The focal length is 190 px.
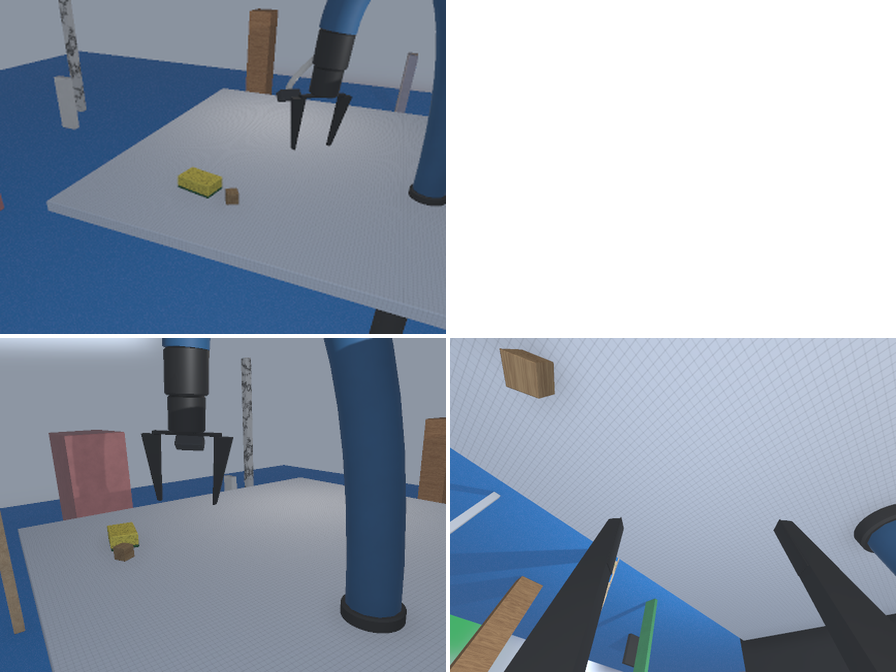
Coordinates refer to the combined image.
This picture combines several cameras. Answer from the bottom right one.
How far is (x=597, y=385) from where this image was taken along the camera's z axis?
204mm

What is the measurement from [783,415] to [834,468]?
102mm

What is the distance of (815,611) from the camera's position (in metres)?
0.47

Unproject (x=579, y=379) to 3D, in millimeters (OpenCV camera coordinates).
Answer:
(-99, -133, 201)

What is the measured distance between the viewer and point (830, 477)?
0.25 metres

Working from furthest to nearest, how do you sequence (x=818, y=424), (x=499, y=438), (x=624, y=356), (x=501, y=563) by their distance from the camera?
(x=501, y=563) > (x=499, y=438) > (x=818, y=424) > (x=624, y=356)

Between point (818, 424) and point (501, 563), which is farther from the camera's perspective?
point (501, 563)

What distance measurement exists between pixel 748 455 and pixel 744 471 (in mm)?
22

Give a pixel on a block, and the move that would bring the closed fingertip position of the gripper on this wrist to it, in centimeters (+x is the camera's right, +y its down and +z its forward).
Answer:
[528,372], offset (-14.9, -13.3, 5.5)

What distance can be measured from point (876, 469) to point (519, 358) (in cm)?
40.4

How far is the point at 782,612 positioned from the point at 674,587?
28.4cm

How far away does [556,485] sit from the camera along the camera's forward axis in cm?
28.9

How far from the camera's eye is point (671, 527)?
32.6 cm

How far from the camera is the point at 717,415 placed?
0.698 ft

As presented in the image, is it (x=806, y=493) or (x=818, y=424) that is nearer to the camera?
(x=818, y=424)

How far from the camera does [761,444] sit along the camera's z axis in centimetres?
22.9

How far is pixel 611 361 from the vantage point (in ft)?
0.62

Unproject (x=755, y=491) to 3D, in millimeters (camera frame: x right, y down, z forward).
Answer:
(116, -18, 271)
